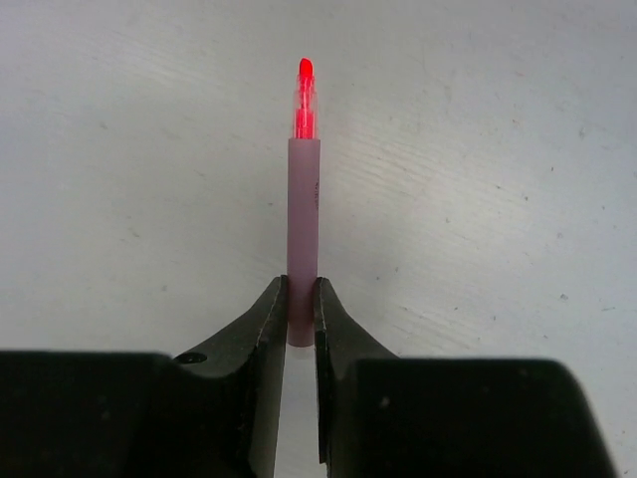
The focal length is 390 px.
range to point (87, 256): 21cm
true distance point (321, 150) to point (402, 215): 5cm
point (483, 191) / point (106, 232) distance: 20cm
